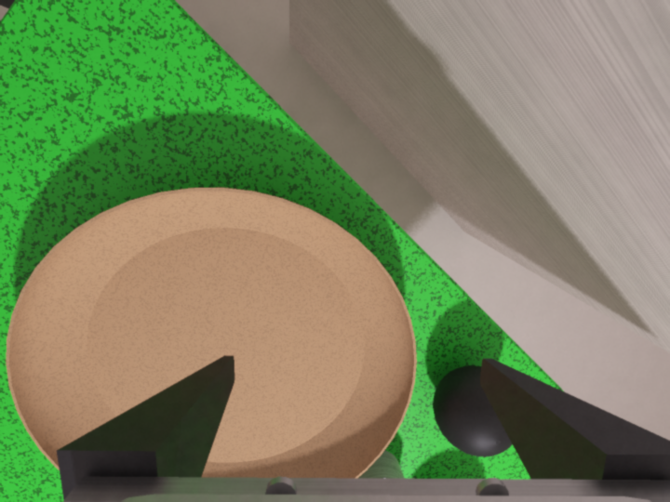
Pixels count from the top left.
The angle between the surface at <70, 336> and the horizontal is 31 degrees.
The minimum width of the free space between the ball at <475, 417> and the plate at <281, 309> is 2 centimeters.
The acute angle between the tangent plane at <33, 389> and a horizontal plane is 59 degrees.
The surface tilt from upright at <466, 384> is 10 degrees.
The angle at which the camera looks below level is 71 degrees.
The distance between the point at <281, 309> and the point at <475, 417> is 14 centimeters.
